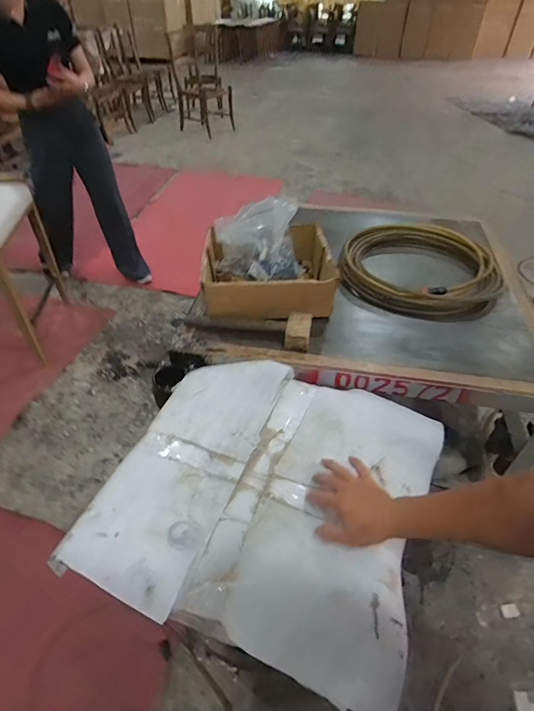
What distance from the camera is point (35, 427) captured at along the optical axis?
1.62m

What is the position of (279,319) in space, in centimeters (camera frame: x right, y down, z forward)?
(3.1, -8.7, 96.3)

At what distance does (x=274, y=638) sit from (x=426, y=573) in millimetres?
873

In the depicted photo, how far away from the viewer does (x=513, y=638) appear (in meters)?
1.09

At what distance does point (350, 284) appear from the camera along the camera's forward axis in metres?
1.08

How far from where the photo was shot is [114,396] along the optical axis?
1744mm

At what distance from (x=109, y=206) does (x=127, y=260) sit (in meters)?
0.33

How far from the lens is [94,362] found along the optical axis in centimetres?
189.5

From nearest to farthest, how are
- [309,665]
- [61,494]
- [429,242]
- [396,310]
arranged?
[309,665]
[396,310]
[429,242]
[61,494]

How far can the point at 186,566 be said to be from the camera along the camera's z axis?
584 millimetres

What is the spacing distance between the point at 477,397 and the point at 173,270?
7.028 feet

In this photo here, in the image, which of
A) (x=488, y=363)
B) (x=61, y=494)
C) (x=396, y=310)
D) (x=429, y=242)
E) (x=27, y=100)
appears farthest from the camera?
(x=27, y=100)

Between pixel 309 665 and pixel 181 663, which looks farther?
pixel 181 663

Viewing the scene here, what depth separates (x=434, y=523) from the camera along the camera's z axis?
481mm

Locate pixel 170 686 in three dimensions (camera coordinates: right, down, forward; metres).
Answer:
(-0.250, 0.859, 1.032)

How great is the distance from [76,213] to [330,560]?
2.24 meters

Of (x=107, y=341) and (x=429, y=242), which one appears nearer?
(x=429, y=242)

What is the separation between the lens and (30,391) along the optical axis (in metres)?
1.76

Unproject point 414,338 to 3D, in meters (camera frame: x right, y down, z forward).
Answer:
(0.348, -0.041, 0.942)

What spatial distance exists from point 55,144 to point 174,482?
1.94 metres

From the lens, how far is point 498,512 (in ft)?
1.38

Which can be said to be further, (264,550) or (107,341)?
(107,341)

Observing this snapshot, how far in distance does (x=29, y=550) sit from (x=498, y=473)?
148.8 centimetres
